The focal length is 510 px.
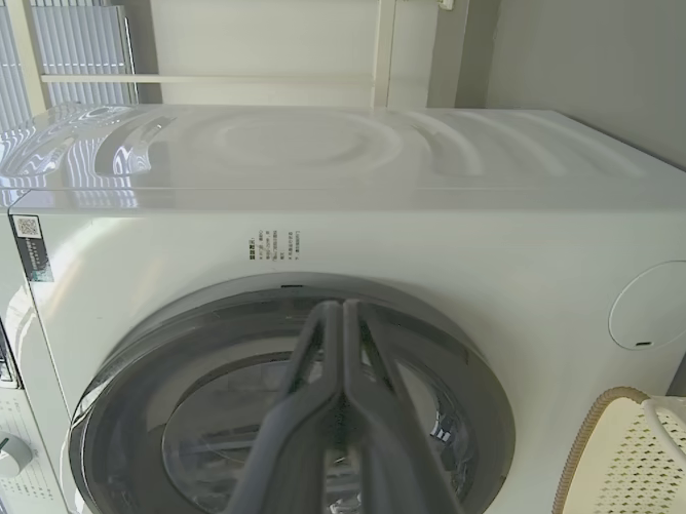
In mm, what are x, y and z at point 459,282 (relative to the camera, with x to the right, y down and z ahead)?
(109, 24, 473)

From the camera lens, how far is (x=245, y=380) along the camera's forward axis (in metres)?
0.515

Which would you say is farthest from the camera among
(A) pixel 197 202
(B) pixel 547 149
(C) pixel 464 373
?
(B) pixel 547 149

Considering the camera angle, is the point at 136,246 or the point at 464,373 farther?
the point at 464,373

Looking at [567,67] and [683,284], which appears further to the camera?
[567,67]

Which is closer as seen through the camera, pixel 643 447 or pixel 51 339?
pixel 51 339

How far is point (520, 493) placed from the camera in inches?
25.68

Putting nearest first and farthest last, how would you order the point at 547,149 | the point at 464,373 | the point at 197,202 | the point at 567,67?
the point at 197,202
the point at 464,373
the point at 547,149
the point at 567,67

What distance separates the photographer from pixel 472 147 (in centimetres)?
54.9

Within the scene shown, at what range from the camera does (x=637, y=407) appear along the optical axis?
1.765ft

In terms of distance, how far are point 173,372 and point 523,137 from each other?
1.517 feet

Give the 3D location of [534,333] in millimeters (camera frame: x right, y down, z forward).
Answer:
(192, 78, 514)

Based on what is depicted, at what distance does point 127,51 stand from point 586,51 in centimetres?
91.0

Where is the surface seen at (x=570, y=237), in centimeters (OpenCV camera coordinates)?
(20.6, -1.7, 45.9)

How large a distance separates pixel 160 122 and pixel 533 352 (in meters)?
0.494

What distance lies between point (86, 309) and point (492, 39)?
97.4 centimetres

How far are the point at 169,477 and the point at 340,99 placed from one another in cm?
89.1

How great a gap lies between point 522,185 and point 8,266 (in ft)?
1.534

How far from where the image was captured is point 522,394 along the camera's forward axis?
55.8 centimetres

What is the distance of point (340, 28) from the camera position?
109.3 cm

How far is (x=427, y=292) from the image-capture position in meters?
0.477

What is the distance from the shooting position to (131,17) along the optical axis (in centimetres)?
103.5

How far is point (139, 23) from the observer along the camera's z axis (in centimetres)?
104.3
